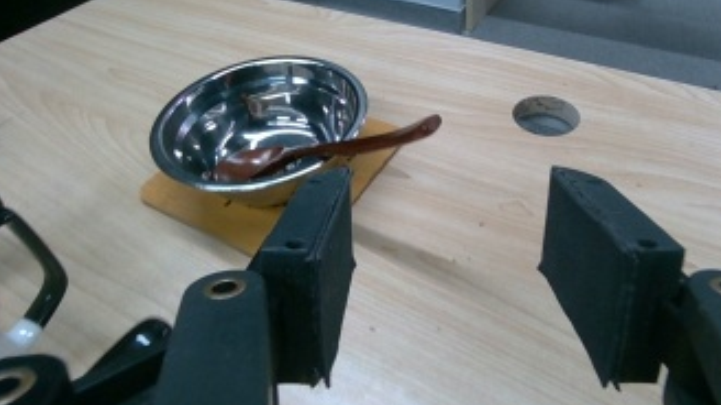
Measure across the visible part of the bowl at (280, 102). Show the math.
True size: about 13.0 cm
Edge pixels: (152, 132), (359, 132)
Apparent size = 359 - 152 = 207 px
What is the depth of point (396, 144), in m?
0.232
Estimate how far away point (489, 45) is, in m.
0.440
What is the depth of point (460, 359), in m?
0.233
